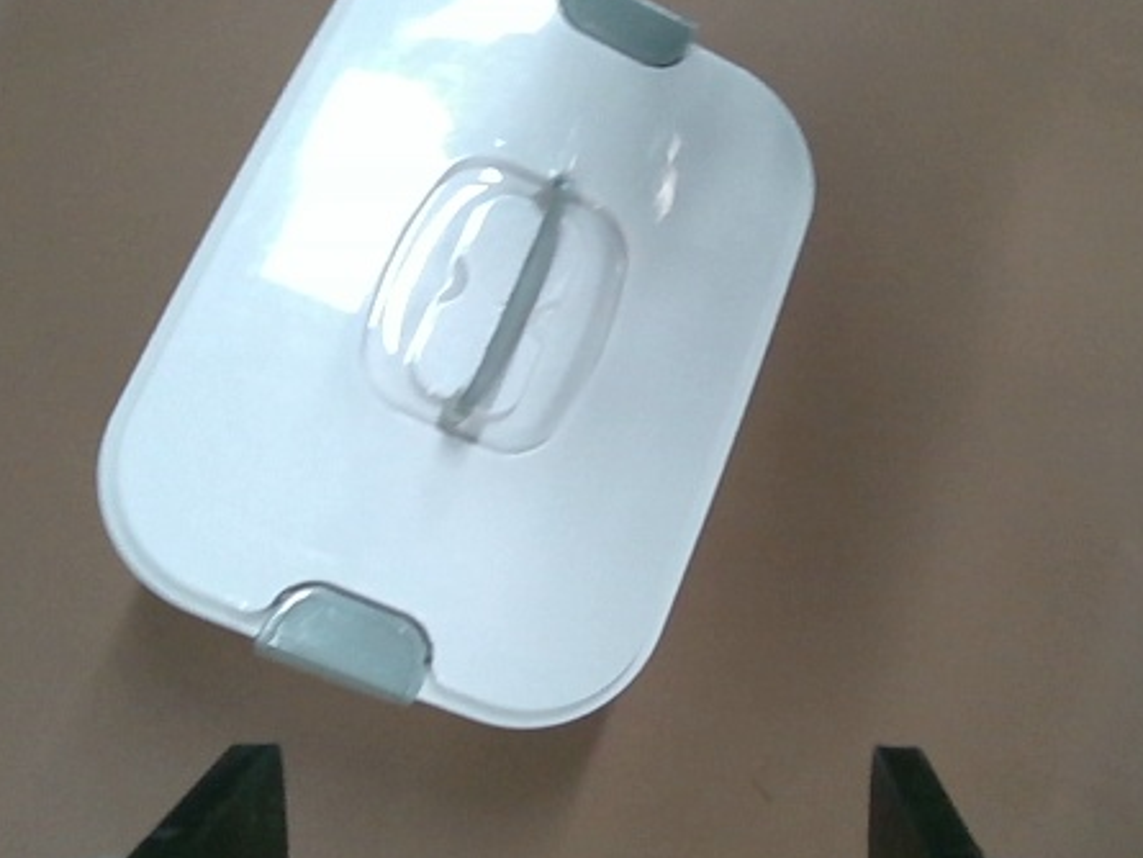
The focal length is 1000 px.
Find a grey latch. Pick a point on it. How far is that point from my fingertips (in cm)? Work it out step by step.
Where the fingertips would meet: pixel (577, 803), depth ~ 16.4 cm
Grey latch: pixel (327, 633), depth ~ 38.6 cm
Ahead = object depth - fingertip depth = 38.6 - 16.4 = 22.2 cm
Right of the fingertips ~ -11.1 cm
Down from the fingertips ~ 1.8 cm
Distance = sqrt(ahead**2 + right**2 + down**2) = sqrt(22.2**2 + (-11.1)**2 + 1.8**2) = 24.9 cm
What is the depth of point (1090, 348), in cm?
69.3
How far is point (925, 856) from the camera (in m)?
0.12
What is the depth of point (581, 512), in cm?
42.4
